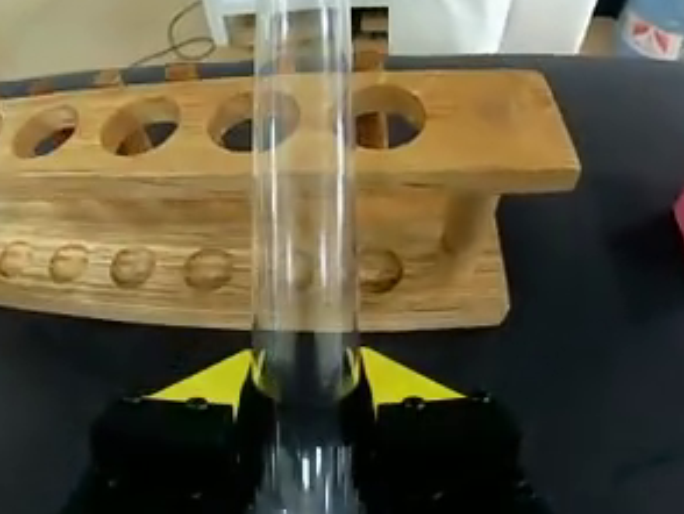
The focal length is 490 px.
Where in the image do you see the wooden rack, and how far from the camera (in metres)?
(212, 182), 0.106 metres

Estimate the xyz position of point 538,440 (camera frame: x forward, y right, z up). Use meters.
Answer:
(0.150, 0.066, -0.064)

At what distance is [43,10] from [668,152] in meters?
2.476

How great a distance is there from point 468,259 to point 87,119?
0.405 ft

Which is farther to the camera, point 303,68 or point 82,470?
point 82,470

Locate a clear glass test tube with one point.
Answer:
(301,173)

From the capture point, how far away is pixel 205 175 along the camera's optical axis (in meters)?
0.105

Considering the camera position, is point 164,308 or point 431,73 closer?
point 431,73

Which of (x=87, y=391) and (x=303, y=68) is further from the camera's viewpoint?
(x=87, y=391)

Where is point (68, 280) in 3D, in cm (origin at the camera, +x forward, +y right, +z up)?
(17.1, -10.6, -1.3)

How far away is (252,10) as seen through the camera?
1.378m

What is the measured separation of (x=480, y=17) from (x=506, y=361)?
56.0 centimetres

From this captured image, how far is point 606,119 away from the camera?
0.722ft

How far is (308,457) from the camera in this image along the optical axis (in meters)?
0.087

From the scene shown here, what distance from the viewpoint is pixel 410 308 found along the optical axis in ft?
0.538

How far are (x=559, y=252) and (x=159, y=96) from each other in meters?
0.157

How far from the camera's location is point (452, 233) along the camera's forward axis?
14.9 centimetres

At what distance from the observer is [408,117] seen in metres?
0.115

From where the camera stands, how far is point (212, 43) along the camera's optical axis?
4.978ft
